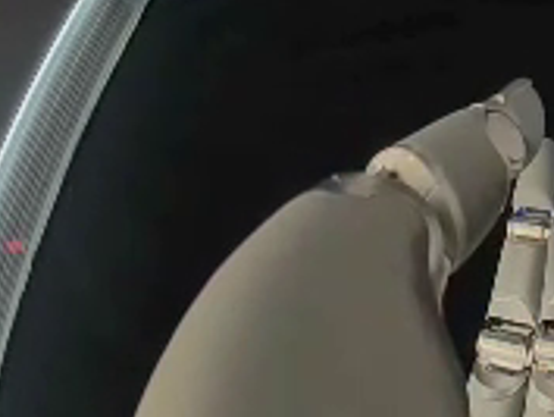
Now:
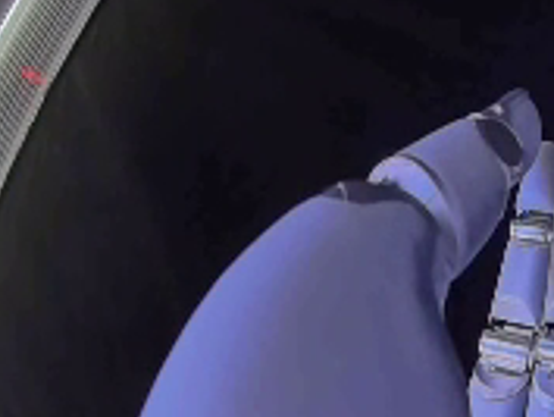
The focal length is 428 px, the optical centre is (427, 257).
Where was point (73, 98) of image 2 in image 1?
[60, 262]
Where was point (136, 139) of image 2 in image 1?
[126, 286]
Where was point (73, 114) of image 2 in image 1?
[62, 277]
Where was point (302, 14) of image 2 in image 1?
[263, 124]
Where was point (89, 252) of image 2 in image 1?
[97, 406]
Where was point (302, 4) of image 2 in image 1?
[261, 115]
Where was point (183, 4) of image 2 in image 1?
[150, 147]
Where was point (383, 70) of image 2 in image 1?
[348, 154]
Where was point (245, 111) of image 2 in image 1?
[225, 231]
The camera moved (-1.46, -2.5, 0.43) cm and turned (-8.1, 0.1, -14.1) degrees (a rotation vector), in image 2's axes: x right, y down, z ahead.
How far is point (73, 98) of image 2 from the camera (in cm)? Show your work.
Same point in image 1: (60, 262)
Lens distortion: too large to triangulate
Depth by eye ~ 104.7 cm
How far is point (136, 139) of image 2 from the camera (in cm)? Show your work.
Same point in image 1: (126, 286)
Lens distortion: too large to triangulate
Depth by eye ~ 92.6 cm
